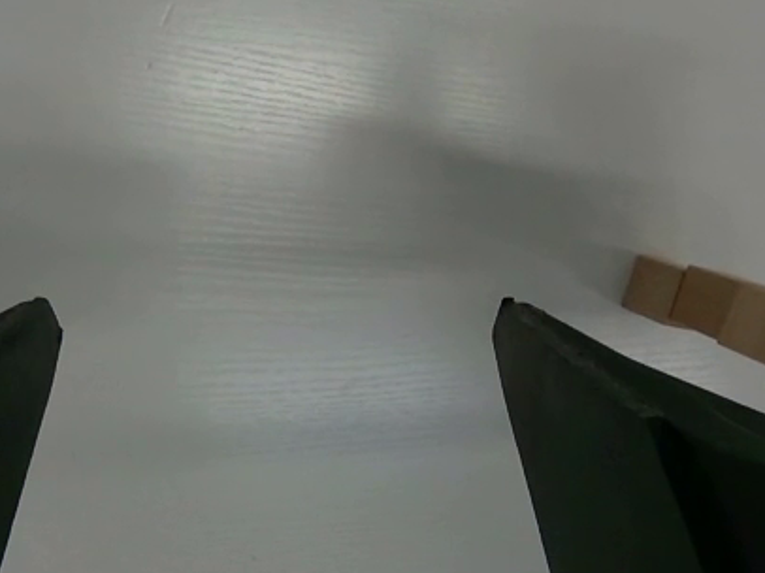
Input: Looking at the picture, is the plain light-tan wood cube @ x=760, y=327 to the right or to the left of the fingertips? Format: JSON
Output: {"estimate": "right"}
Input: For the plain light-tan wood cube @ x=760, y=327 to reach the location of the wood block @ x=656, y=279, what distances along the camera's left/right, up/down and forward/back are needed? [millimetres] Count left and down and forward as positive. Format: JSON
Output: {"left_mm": 19, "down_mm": -17, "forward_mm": 56}
